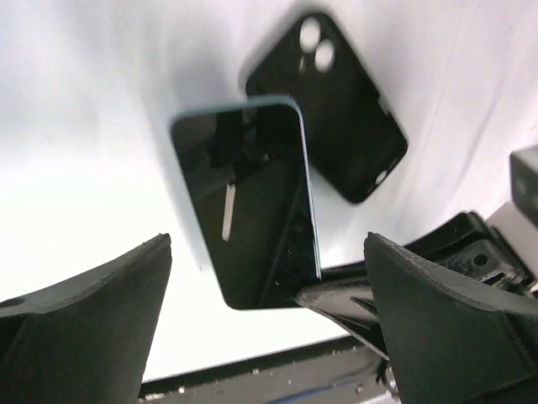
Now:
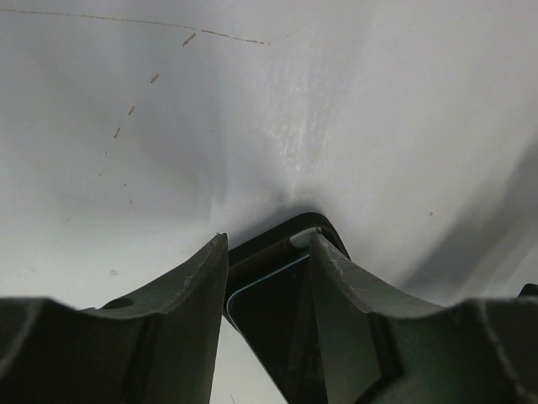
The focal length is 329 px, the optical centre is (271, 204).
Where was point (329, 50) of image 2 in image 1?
out of view
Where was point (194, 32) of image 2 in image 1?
out of view
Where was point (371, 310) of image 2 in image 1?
on the gripper
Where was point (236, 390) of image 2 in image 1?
hidden
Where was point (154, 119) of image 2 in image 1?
out of view
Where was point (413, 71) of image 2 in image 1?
out of view
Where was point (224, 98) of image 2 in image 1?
out of view
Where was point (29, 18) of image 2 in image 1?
out of view
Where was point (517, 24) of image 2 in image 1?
out of view
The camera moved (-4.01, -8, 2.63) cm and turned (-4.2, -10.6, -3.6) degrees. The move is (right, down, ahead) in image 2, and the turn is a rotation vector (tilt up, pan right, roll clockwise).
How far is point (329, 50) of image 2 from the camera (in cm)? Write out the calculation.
In image 1: out of view, so can't triangulate
Depth by eye ≈ 13.4 cm
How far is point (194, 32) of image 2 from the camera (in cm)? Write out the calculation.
In image 1: out of view, so can't triangulate
Depth by eye ≈ 11.9 cm
